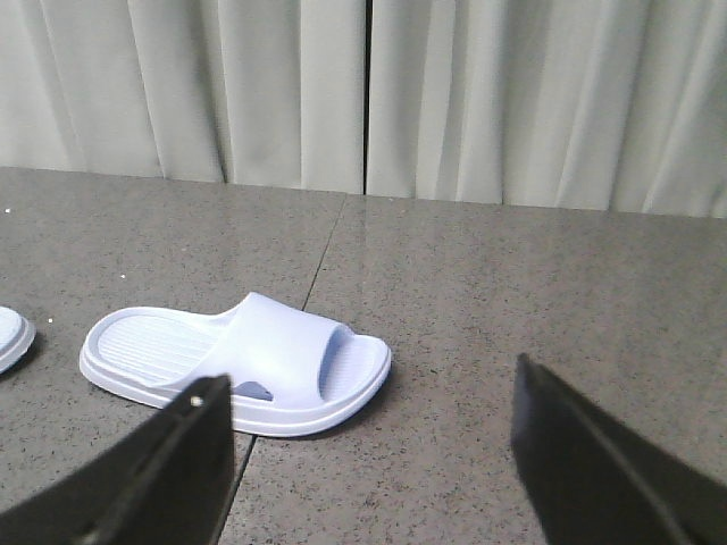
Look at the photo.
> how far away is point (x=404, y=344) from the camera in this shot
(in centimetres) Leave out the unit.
49.5
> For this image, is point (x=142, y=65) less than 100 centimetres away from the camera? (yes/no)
Yes
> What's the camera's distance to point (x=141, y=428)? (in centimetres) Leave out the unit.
9.2
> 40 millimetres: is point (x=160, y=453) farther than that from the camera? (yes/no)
Yes
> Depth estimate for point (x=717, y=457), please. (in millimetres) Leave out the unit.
391
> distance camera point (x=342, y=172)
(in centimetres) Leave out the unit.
76.9
